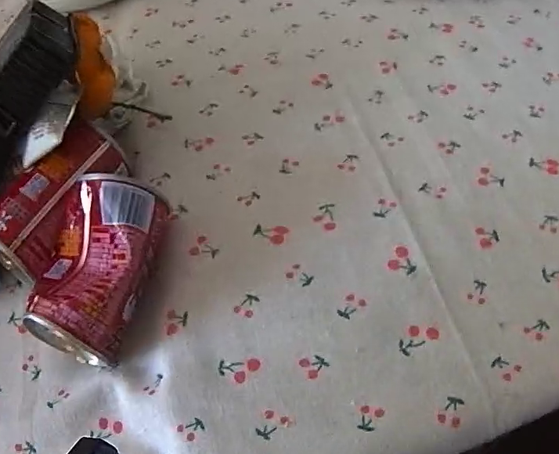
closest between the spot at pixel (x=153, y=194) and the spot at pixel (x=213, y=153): The spot at pixel (x=153, y=194).
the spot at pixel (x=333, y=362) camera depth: 0.23 m.
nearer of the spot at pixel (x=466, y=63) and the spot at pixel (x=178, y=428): The spot at pixel (x=178, y=428).
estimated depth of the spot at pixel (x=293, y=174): 0.31 m.
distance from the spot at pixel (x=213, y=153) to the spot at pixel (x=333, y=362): 0.15 m.
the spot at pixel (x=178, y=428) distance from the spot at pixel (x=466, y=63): 0.29 m.
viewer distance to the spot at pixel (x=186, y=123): 0.35 m.
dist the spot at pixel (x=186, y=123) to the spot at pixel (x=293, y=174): 0.09 m.
